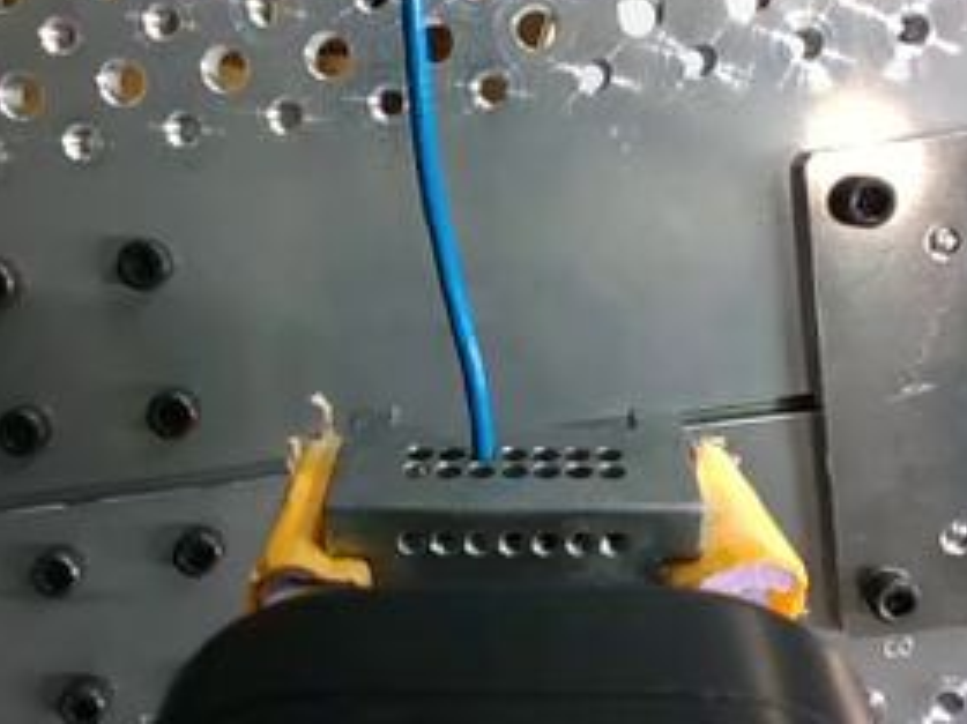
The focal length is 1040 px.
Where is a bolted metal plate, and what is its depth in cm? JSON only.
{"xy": [934, 375], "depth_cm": 20.8}
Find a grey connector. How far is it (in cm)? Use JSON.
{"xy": [514, 497], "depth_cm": 11.1}
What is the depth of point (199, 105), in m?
0.20
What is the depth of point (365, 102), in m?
0.20
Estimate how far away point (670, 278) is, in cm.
20.8
